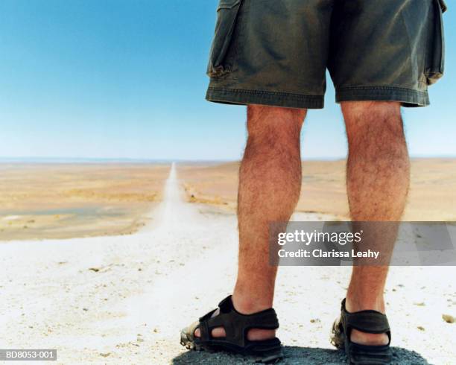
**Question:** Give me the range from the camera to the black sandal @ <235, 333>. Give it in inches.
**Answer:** approximately 52.5 inches

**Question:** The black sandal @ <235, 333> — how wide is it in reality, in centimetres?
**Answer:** approximately 11.5 centimetres

